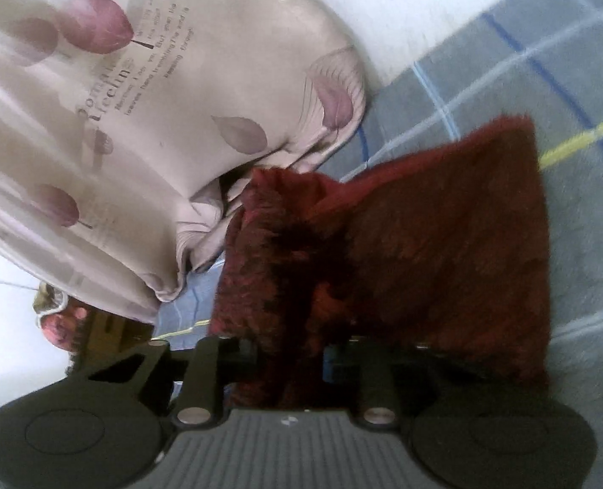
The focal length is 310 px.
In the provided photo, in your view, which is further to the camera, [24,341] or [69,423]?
[24,341]

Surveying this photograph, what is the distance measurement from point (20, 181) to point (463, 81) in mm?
734

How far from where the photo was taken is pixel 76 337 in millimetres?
1060

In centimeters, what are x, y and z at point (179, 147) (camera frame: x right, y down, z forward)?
(-16.7, -13.5, 40.4)

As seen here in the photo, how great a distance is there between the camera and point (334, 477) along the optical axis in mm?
42

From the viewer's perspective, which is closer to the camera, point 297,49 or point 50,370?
point 297,49

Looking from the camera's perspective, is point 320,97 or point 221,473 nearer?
point 221,473

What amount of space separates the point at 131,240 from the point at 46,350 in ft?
4.075

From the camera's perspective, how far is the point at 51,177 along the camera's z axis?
487mm

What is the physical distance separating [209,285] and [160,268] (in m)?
0.192

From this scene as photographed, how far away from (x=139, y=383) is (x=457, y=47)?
35.7cm

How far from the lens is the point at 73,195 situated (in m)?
0.520

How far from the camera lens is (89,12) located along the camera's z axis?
0.849 feet

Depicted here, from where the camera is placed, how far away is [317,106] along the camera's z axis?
0.398 metres

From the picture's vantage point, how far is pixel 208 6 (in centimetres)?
28.3

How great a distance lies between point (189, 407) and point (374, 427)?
1.51 inches

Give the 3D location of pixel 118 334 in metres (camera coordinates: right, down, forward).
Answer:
(-0.745, 0.368, 1.113)

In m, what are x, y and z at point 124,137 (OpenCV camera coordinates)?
(-0.239, -0.148, 0.370)

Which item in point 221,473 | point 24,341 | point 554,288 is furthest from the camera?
point 24,341

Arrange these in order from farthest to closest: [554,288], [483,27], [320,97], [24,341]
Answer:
1. [24,341]
2. [320,97]
3. [483,27]
4. [554,288]

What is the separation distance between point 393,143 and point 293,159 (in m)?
0.181

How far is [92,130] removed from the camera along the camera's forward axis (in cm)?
45.7

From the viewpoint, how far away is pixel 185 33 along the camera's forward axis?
0.316 meters
